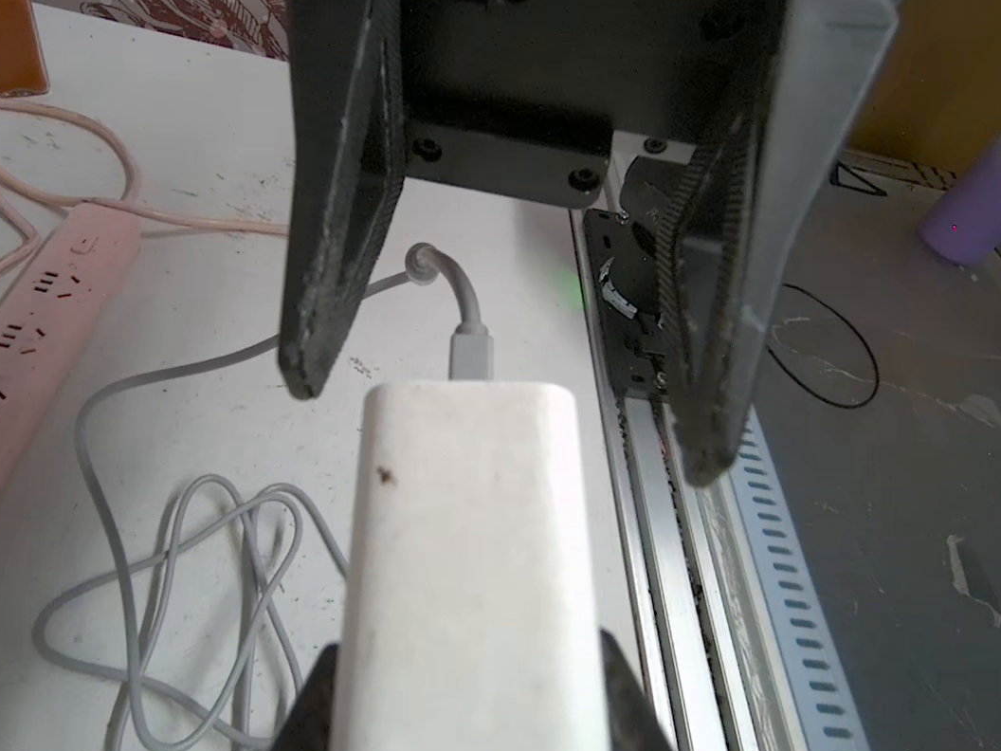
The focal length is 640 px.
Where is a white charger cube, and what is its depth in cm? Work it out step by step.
Pixel: (471, 702)
Edge pixels: (343, 633), (598, 633)
Apparent size = 598 − 343 = 255 px
Actual size ≈ 2.9 cm
Distance from the camera = focal length × actual size ÷ apparent size = 640 × 2.9 ÷ 255 = 7.3 cm
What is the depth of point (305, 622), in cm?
33.9
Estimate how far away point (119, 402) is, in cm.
39.2
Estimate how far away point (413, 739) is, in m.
0.066
